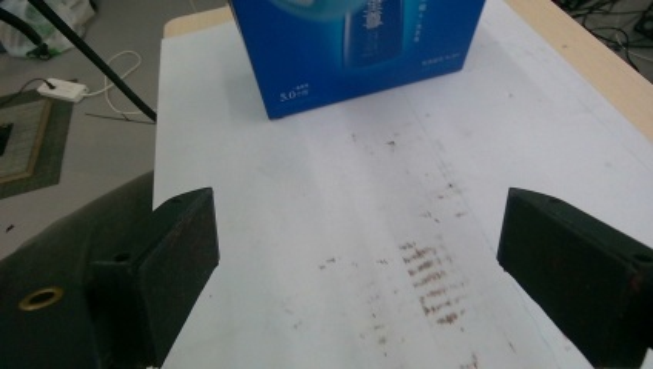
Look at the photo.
1. From where this photo was taken, how far away is the spot at pixel x=512, y=303?
A: 26.5 cm
B: 50.1 cm
A
2. How far away from the viewer does the spot at pixel x=359, y=93 sit?
A: 77.2 cm
B: 39.5 cm
C: 20.2 cm
B
3. Where along the depth axis is the spot at pixel x=25, y=254, counting from the camera?
A: 74.0 cm
B: 39.0 cm
B
4. Along the optical axis, what's the offset from the spot at pixel x=582, y=275 to the spot at pixel x=182, y=68?
A: 65.5 cm
B: 39.4 cm
C: 109.1 cm
B
5. How far into the scene is the spot at pixel x=462, y=174, counting from the camera?
A: 252.4 cm
B: 33.3 cm
C: 128.5 cm
D: 65.4 cm
B
